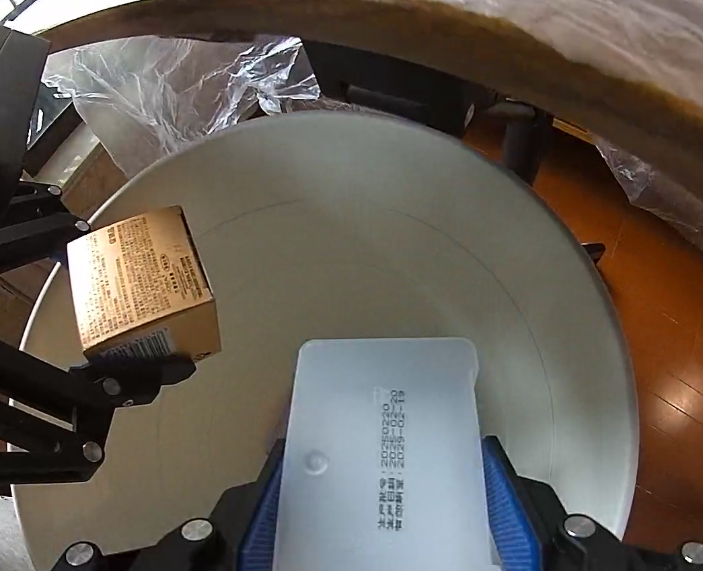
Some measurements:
The camera sees the surface at x=173, y=220 at a depth of 0.146 metres.
The camera sees the surface at x=691, y=340 at a depth of 0.749 metres.
The camera sees the surface at x=590, y=389 at a depth of 0.126 metres.
The camera sees the surface at x=457, y=171 at a depth of 0.158 metres.
The camera sees the surface at x=385, y=422 at a depth of 0.106 metres.
The camera sees the surface at x=121, y=259 at a depth of 0.132 metres.
